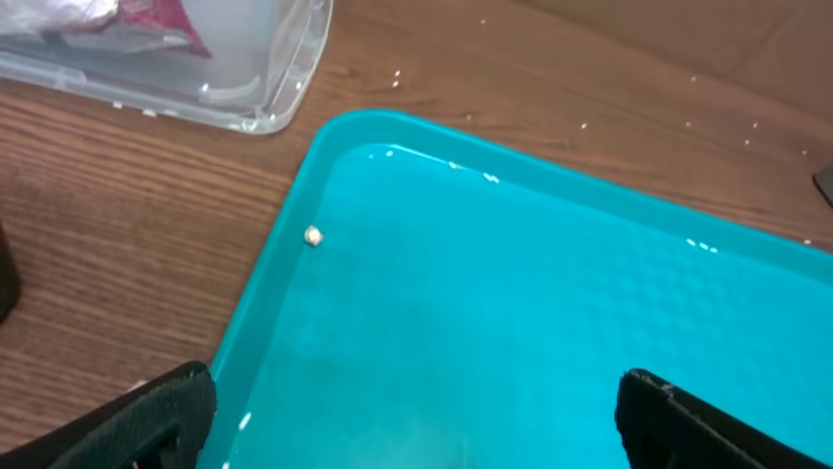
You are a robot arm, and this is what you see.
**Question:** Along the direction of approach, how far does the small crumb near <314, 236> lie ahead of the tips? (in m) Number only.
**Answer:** 0.111

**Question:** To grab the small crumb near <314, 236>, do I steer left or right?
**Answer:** left

